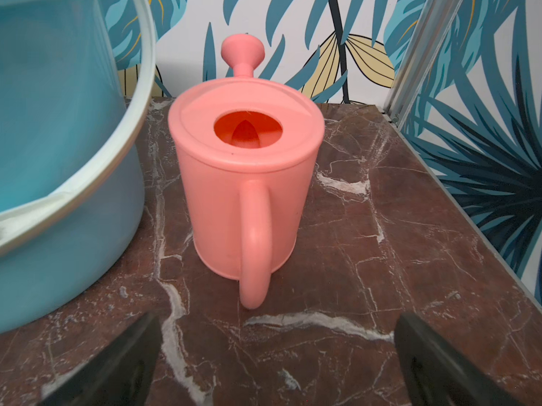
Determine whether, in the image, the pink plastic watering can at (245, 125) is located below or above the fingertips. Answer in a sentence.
The pink plastic watering can at (245, 125) appears above the fingertips in the image.
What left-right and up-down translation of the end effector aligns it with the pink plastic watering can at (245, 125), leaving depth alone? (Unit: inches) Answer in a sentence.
Aiming the tool tip at the pink plastic watering can at (245, 125) without moving forward requires 0.9 inches to the left and 1.9 inches up.
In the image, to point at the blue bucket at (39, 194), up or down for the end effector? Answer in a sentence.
In the wrist camera image, pointing straight at the blue bucket at (39, 194) requires the gripper to move up.
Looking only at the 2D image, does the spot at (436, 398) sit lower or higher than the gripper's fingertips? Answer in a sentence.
The spot at (436, 398) is lower in the 2D image.
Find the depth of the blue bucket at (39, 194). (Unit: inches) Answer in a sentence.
The distance between the lens and the blue bucket at (39, 194) is 4.5 inches.
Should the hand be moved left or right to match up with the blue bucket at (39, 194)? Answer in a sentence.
The blue bucket at (39, 194) is positioned to the gripper's left.
